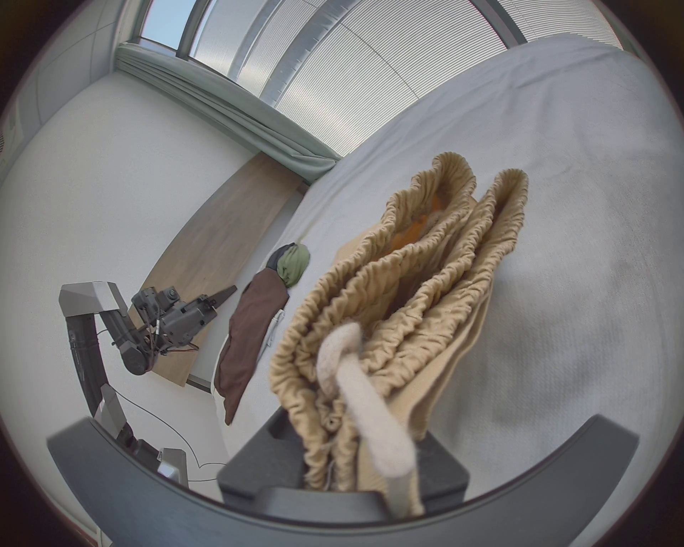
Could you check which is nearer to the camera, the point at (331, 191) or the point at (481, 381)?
the point at (481, 381)
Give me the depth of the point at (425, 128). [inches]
14.5 inches
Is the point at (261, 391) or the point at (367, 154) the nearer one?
the point at (261, 391)
